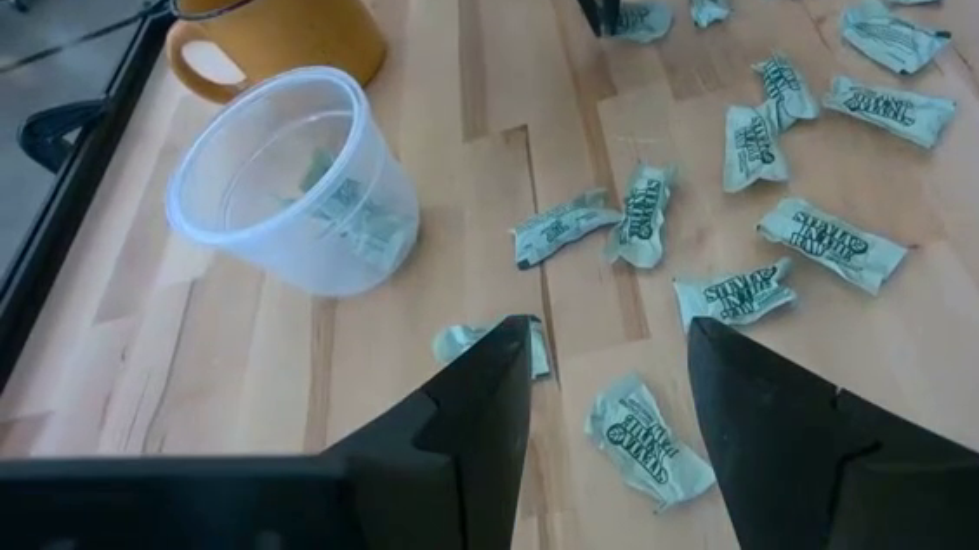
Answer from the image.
If a spotlight sweeping sideways lit the orange mug first and then the pale green paper sachet at (912, 115), which way was it moving, left or right?
A. right B. left

A

A person stands opposite the camera, facing it. Is 'reach left from the pale green paper sachet at (912, 115)' the right advice for getting the orange mug?
A. yes B. no

B

If y increases upward from the bottom of the image, is the y of the pale green paper sachet at (912, 115) minus the y of the orange mug positive or negative?
A. negative B. positive

A

Which has less clearance from the photo's top edge, the pale green paper sachet at (912, 115) or the orange mug?
A. the orange mug B. the pale green paper sachet

A

